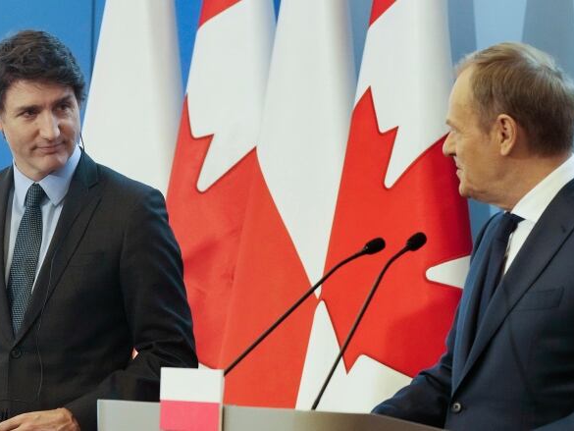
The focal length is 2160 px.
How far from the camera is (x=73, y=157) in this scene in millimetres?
5146

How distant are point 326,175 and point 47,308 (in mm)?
1860

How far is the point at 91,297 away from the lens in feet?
15.9

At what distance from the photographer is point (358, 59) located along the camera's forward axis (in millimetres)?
7216

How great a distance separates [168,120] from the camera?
7248 millimetres

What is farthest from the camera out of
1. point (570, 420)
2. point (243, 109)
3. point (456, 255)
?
point (243, 109)

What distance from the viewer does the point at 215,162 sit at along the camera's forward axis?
6952mm

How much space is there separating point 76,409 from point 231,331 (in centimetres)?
197

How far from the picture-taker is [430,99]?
239 inches

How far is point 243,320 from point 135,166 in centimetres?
96

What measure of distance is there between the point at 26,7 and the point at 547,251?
4711 mm

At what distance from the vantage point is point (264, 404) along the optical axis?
6336mm

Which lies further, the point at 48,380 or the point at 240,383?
the point at 240,383

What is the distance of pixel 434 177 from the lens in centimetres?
605

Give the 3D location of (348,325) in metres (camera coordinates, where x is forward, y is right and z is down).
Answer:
(6.13, 0.18, 0.31)

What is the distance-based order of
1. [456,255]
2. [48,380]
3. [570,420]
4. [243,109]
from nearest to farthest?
1. [570,420]
2. [48,380]
3. [456,255]
4. [243,109]

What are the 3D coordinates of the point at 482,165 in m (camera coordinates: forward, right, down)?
(4.50, 0.41, -0.10)

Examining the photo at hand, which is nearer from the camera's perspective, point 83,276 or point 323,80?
point 83,276

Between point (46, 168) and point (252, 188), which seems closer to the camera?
point (46, 168)

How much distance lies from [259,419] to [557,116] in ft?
4.54

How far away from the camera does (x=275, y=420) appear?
3269 millimetres

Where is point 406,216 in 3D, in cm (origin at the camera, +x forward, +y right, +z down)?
(606, 34, 0)

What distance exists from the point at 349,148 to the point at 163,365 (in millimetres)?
1715
